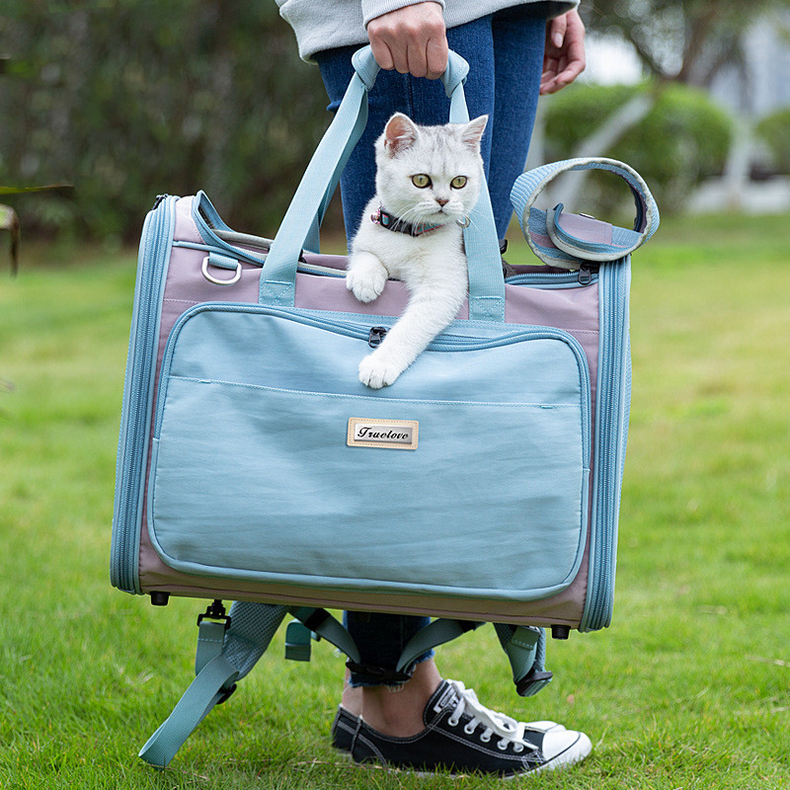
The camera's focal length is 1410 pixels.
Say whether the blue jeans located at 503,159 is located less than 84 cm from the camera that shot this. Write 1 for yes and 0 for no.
0
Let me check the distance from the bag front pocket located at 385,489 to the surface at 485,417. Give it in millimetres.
The segment joining the bag front pocket located at 385,489 and the surface at 485,417 has a length of 115 mm.
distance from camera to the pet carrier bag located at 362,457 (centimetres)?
The pet carrier bag located at 362,457 appears at a camera distance of 130.9 cm.
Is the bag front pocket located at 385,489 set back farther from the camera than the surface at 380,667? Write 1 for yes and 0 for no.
0
